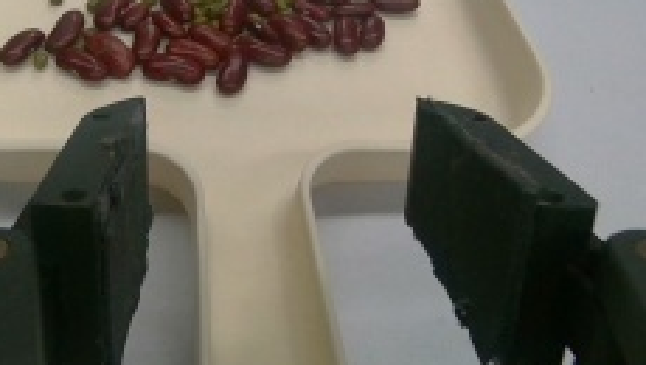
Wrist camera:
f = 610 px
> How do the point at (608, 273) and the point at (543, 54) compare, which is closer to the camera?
the point at (608, 273)
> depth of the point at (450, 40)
~20.6 cm
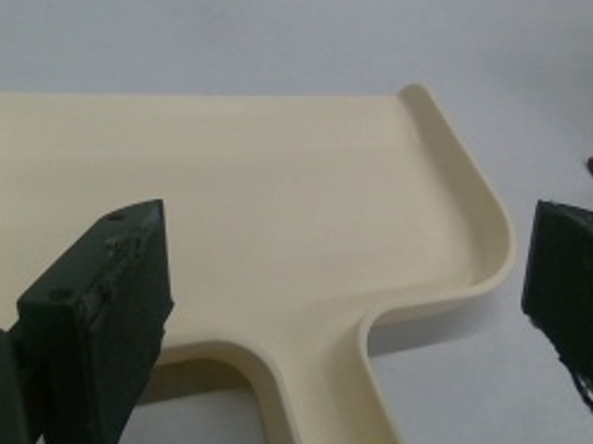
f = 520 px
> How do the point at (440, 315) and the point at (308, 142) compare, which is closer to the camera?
the point at (440, 315)
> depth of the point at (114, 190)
~16.3 cm
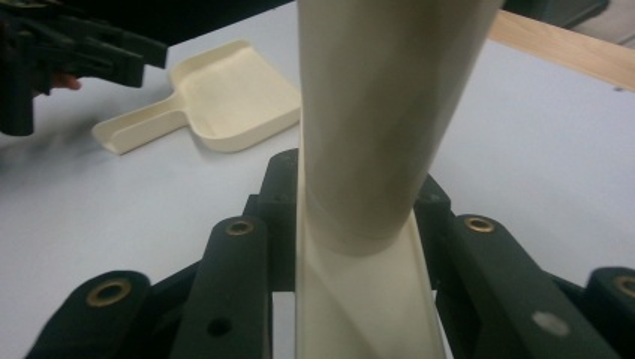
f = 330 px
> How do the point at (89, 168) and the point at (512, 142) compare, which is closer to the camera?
the point at (512, 142)
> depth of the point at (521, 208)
~19.6 cm
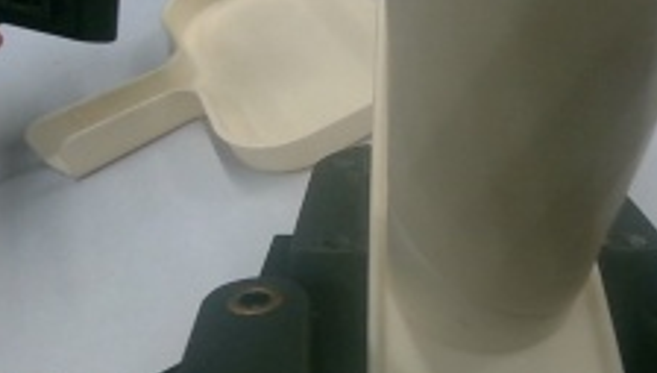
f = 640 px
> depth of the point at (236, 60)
~34.6 cm
